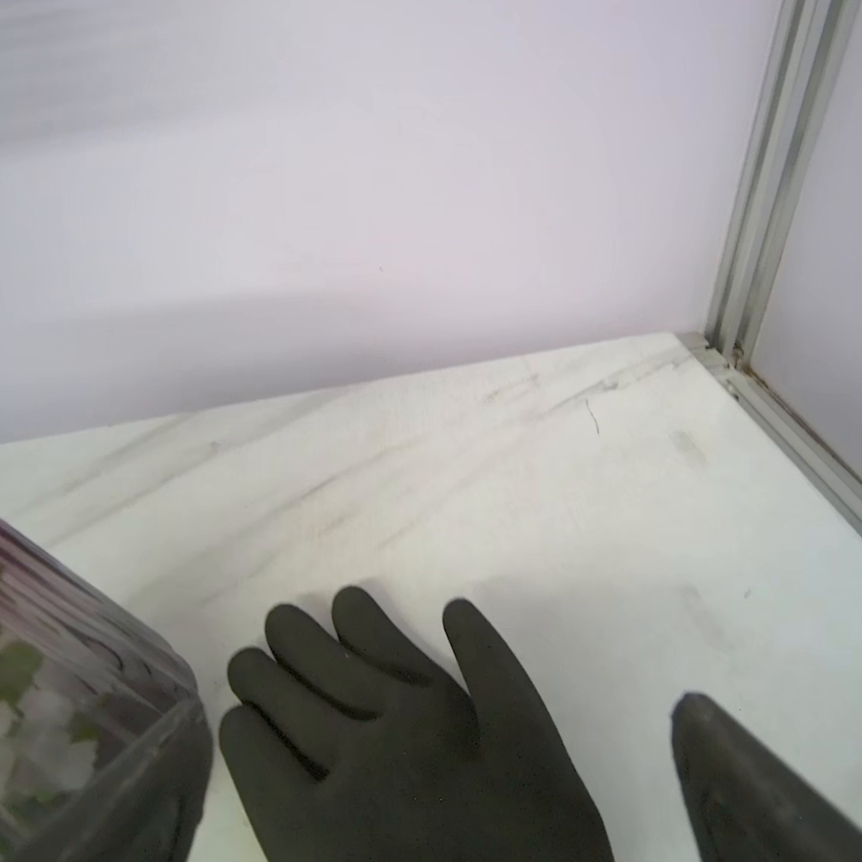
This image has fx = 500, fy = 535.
In the wrist-mounted camera's picture, how far above or below the tool's aim does the black glove appear?
=> 11.3 cm down
Along the approach vector, what's the offset from the TCP to the black glove?
=> 5.6 cm
If I wanted my jaws lined up with the black glove, how far would I slide sideways?
=> 1.2 cm left
